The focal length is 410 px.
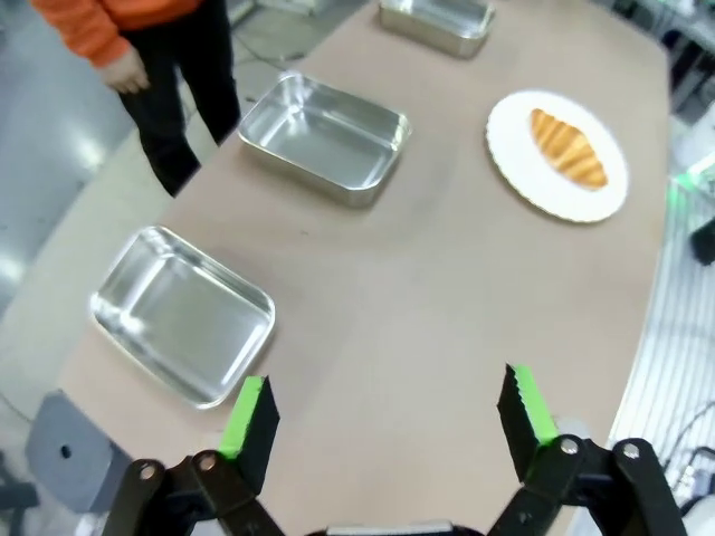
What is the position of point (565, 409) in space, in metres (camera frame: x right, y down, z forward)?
(0.233, 0.151, 0.395)

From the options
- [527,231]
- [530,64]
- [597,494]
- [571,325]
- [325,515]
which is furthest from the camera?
[530,64]

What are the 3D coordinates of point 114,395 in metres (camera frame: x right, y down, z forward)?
(-0.270, 0.136, 0.381)

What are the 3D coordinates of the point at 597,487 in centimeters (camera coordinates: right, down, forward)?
(6.5, 5.8, 8.5)

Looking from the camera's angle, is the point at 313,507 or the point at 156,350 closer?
the point at 313,507

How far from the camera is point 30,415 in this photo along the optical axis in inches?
45.80

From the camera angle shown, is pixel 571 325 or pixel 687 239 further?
pixel 687 239

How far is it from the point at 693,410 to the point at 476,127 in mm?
638

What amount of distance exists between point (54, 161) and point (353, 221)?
193.9 centimetres

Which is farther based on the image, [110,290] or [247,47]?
[247,47]

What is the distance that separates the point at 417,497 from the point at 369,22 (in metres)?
0.69

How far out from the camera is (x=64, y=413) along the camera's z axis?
0.77m

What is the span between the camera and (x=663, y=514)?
2.39 inches

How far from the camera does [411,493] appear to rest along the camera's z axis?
1.192ft

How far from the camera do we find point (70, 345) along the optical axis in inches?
50.33

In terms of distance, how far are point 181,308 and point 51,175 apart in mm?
1791

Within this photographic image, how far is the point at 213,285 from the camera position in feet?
1.40

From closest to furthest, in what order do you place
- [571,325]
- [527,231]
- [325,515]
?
[325,515]
[571,325]
[527,231]

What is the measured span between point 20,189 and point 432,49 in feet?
6.72

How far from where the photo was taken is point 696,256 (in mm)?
626

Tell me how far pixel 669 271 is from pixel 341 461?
2.267ft

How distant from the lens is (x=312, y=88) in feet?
1.58

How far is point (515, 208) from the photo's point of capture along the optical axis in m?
0.48
